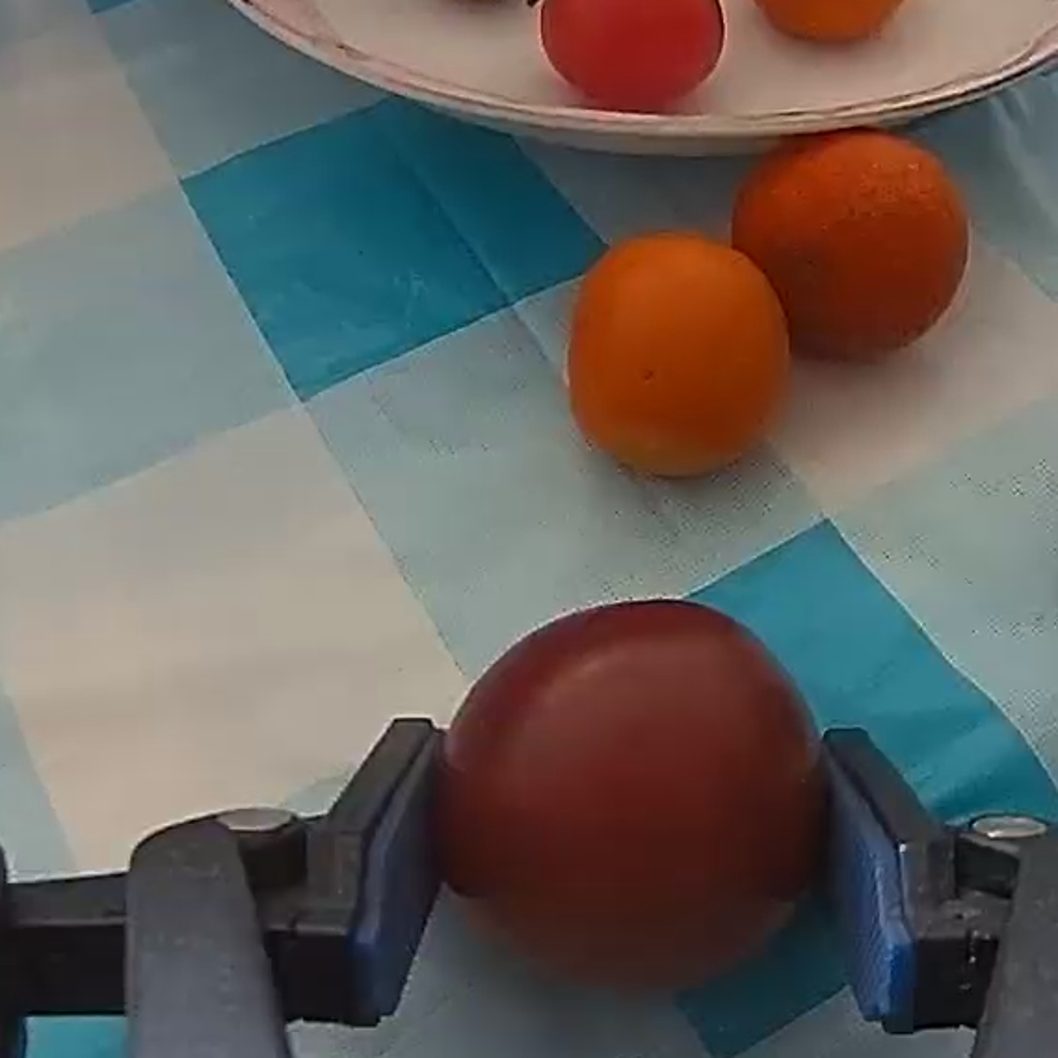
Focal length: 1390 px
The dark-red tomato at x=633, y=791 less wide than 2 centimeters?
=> no
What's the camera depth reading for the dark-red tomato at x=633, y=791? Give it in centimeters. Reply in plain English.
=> The dark-red tomato at x=633, y=791 lies at roughly 12.2 centimeters from the camera.
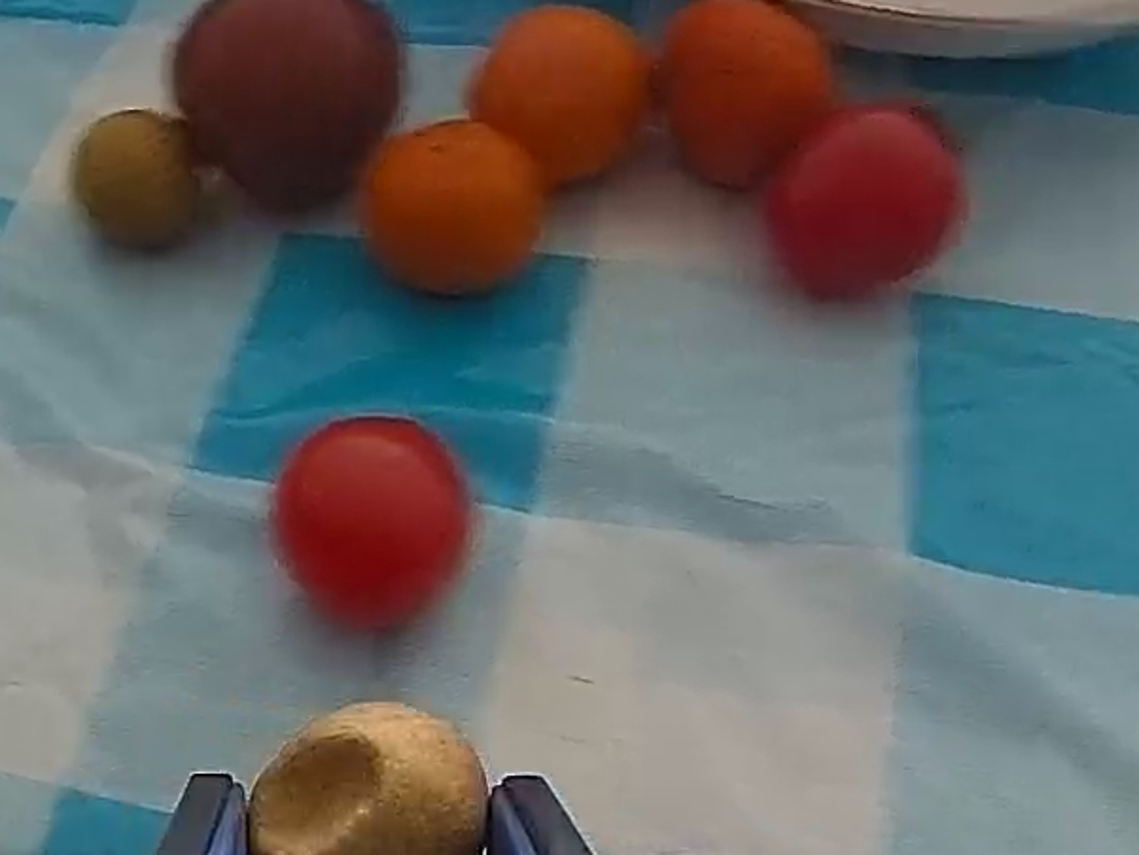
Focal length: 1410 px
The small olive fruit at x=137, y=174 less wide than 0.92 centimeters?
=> no
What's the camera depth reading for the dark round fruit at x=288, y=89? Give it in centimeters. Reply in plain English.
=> The dark round fruit at x=288, y=89 lies at roughly 22.7 centimeters from the camera.
